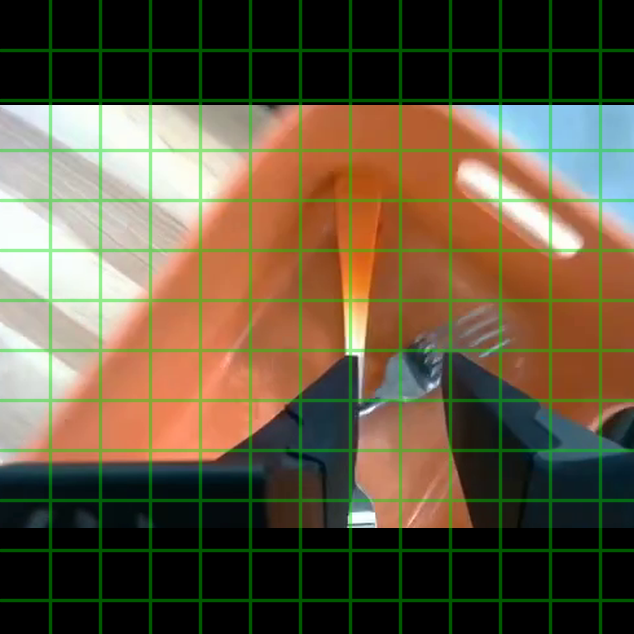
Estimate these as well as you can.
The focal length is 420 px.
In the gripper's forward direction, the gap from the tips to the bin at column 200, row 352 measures 4.8 cm.
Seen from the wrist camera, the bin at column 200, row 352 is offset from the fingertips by 7.3 cm left.
